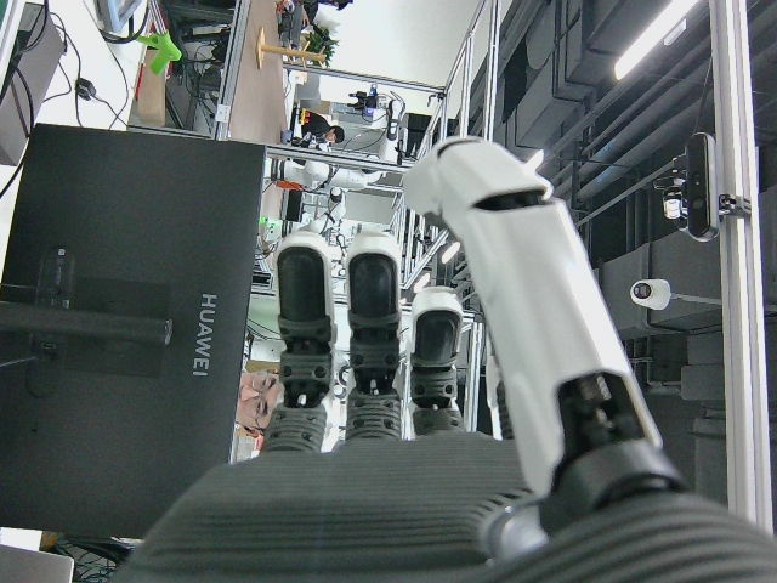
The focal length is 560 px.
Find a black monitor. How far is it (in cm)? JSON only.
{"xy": [134, 230], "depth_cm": 74.7}
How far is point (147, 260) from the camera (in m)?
0.742
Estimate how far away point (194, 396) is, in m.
0.727
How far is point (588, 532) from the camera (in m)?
0.078
